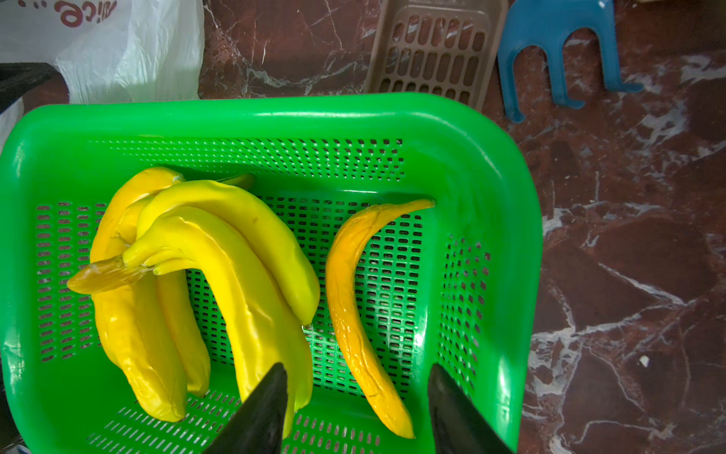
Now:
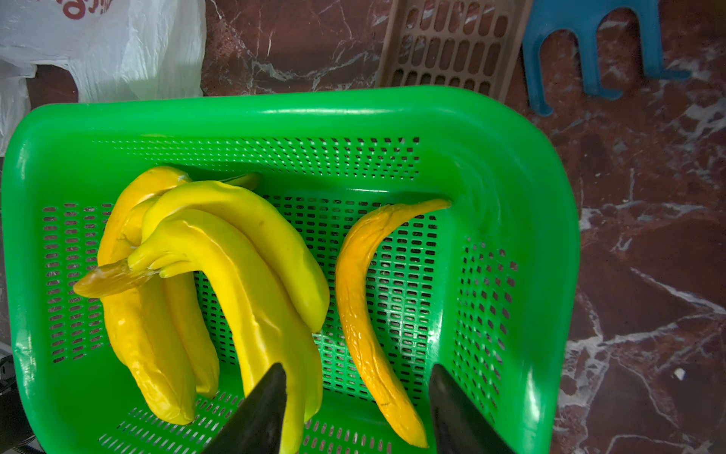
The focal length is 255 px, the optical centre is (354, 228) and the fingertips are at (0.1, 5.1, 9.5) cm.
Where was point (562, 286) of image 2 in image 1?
[528, 274]
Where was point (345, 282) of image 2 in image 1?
[335, 278]
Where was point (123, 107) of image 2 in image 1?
[121, 109]
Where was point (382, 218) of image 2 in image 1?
[370, 216]
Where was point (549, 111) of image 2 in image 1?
[522, 118]
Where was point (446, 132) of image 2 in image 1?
[428, 136]
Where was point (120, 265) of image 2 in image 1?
[115, 260]
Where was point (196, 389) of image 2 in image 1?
[187, 387]
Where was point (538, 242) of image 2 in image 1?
[506, 234]
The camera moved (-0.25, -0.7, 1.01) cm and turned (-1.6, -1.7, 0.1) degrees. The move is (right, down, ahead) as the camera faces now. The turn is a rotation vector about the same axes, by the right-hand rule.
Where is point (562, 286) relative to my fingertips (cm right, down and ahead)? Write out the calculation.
Same point in image 1: (528, 274)
Lens distortion: small
With the camera's turn undone = (528, 274) rotated by (1.6, 1.7, -0.1) degrees = (539, 267)
Disparity in x = 539 - 562 = -23 px
Pixels from centre = 539 - 354 = 185 px
Depth = (focal length * move right - pixels from centre * move ahead) / disparity = (255 * (-0.25) - 185 * 1.01) / (-23) = (-63.75 - 186.85) / (-23) = -250.6 / (-23) = 10.9 cm
Right of the camera ~ 8.9 cm
Down from the camera ~ 2.3 cm
Offset = (right, down, depth) - fingertips = (8.9, 2.3, 10.9) - (0.1, 5.1, 9.5) = (8.8, -2.8, 1.4) cm
Between the fingers? no
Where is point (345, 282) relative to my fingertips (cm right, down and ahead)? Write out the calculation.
Same point in image 1: (335, 278)
Lens distortion: small
With the camera's turn undone = (335, 278) rotated by (1.6, 1.7, -0.1) degrees = (343, 271)
Disparity in y = 271 - 282 = -11 px
Pixels from centre = 271 - 228 = 43 px
Depth = (focal length * move down - pixels from centre * move ahead) / disparity = (255 * (-0.7) - 43 * 1.01) / (-11) = (-178.5 - 43.43) / (-11) = -221.93 / (-11) = 20.2 cm
Right of the camera ~ -0.7 cm
Down from the camera ~ 4.0 cm
Offset = (right, down, depth) - fingertips = (-0.7, 4.0, 20.2) - (0.1, 5.1, 9.5) = (-0.8, -1.1, 10.7) cm
Between the fingers? no
